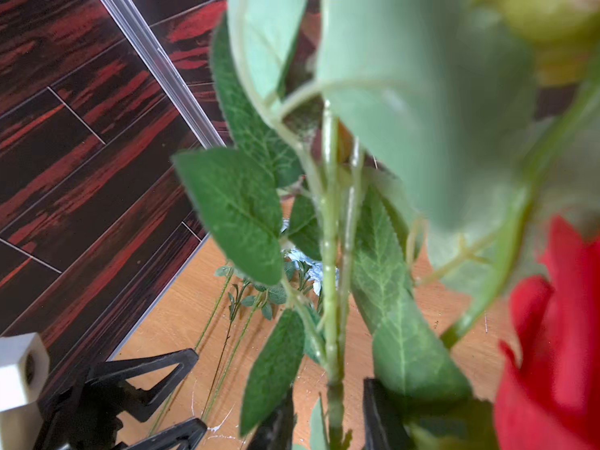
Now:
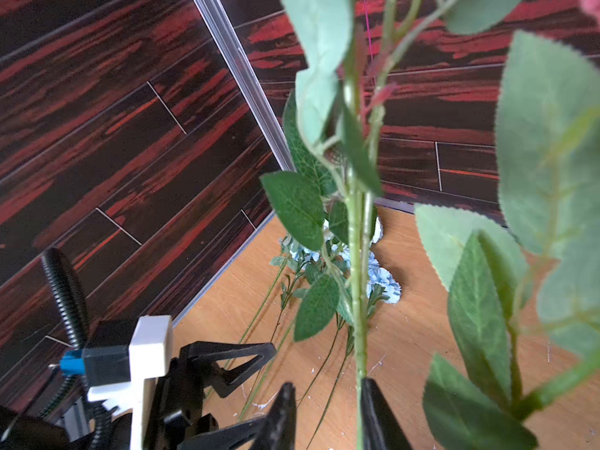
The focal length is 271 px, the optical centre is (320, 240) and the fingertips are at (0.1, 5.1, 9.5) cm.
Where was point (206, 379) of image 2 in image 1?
[118, 405]
